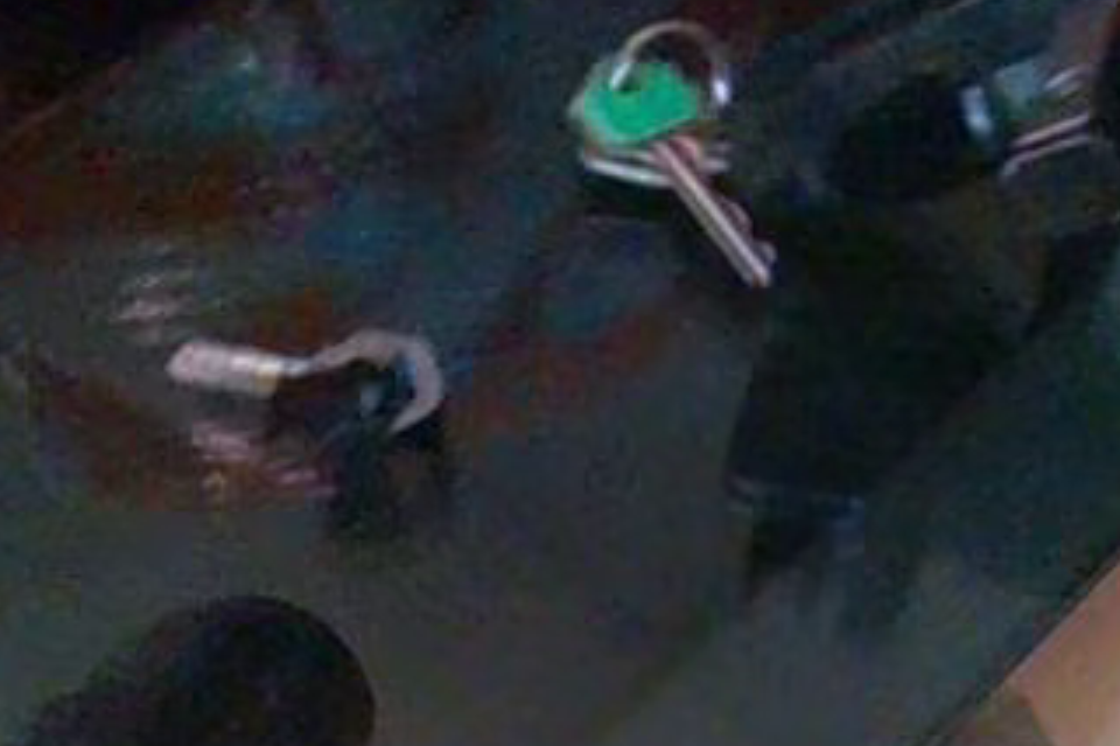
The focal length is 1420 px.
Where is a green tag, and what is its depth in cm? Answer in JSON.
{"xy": [645, 110], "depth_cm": 25.4}
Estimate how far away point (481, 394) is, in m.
0.25
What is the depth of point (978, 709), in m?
0.24
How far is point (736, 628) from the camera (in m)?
0.24
